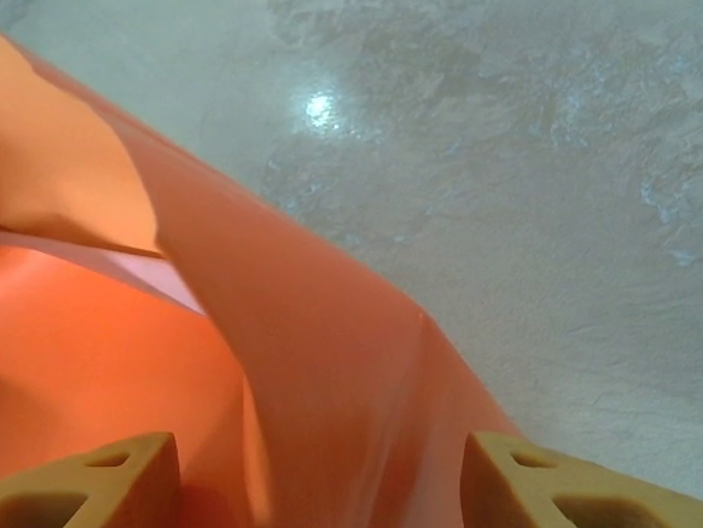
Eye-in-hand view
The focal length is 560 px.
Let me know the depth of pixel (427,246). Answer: 10.3 in
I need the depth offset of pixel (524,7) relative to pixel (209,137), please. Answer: -2.7 in
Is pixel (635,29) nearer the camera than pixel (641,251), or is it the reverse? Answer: pixel (641,251)
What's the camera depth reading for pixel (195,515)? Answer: 3.7 in
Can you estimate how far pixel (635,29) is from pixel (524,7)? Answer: 2.2 in
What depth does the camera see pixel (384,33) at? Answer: 12.7 in
